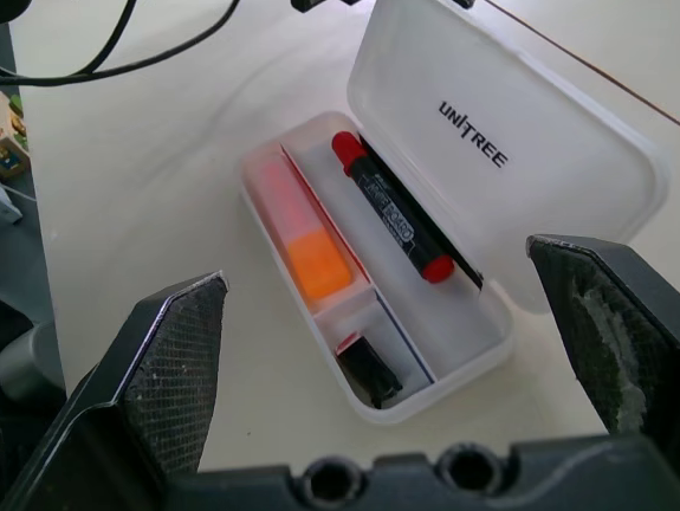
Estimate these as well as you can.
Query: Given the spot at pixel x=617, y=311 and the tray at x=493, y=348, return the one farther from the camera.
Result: The tray at x=493, y=348 is further away.
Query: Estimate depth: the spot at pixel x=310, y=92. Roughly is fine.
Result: It's about 35 centimetres away.
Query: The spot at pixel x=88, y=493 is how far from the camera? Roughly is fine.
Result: Roughly 6 centimetres from the viewpoint.
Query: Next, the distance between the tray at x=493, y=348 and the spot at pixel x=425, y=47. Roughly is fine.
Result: It comes to 17 centimetres.
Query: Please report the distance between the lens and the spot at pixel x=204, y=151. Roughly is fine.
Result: The spot at pixel x=204, y=151 sits about 33 centimetres away.
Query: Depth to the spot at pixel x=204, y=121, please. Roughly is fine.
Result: About 35 centimetres.
